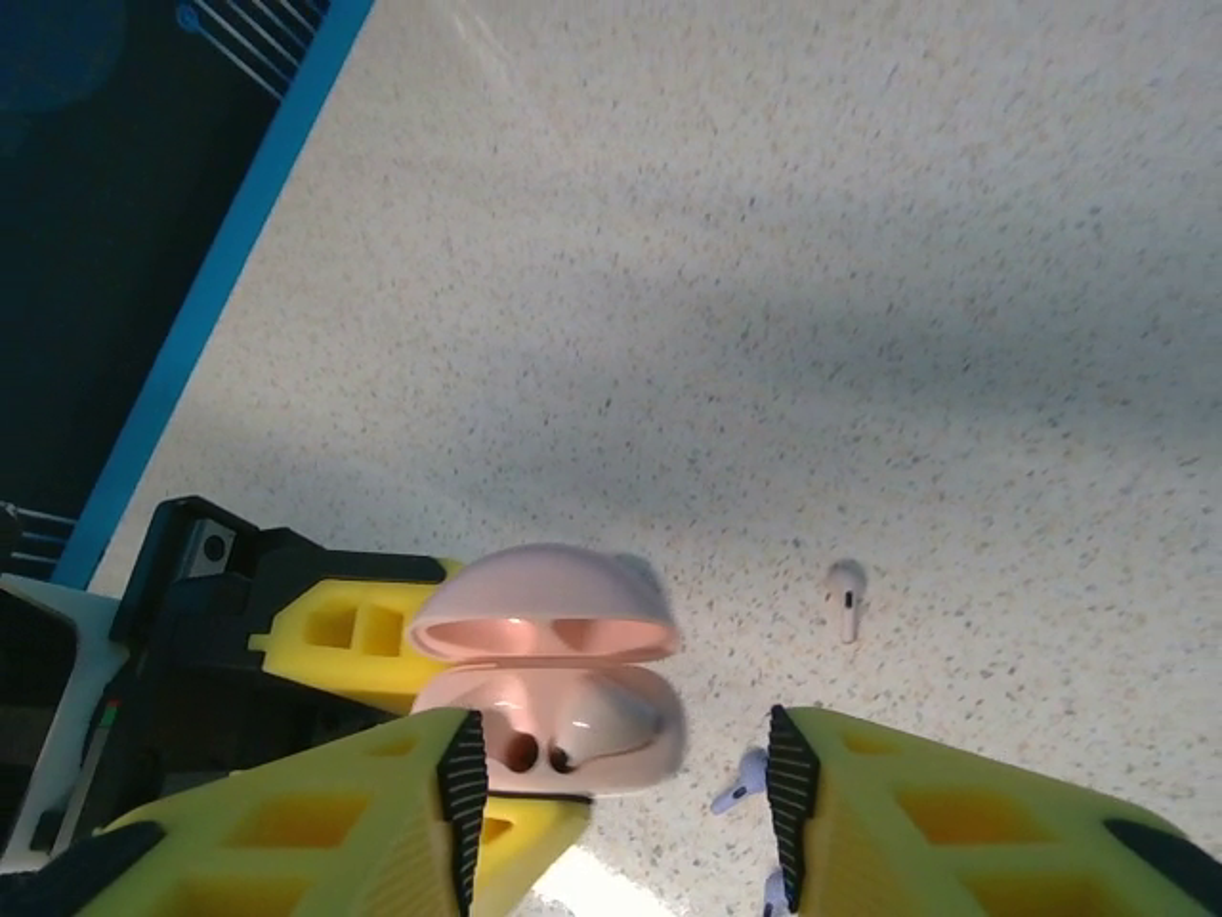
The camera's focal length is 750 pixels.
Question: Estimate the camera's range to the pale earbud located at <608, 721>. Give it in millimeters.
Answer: The pale earbud located at <608, 721> sits about 124mm away.

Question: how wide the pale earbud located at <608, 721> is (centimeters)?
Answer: Roughly 1.6cm.

